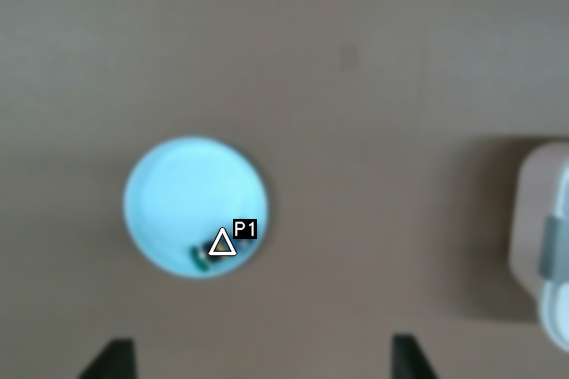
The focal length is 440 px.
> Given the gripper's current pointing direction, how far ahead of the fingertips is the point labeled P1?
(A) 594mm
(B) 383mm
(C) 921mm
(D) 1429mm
(B) 383mm
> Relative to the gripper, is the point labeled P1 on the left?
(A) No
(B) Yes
(B) Yes
